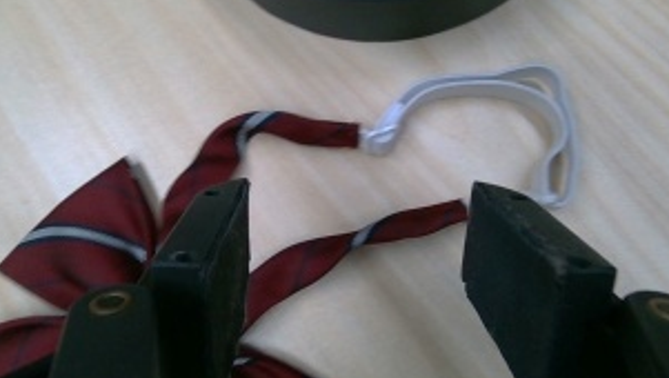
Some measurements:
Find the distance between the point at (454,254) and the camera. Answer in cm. 16 centimetres
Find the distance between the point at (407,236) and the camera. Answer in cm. 16 centimetres
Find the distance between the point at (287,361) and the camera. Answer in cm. 16 centimetres
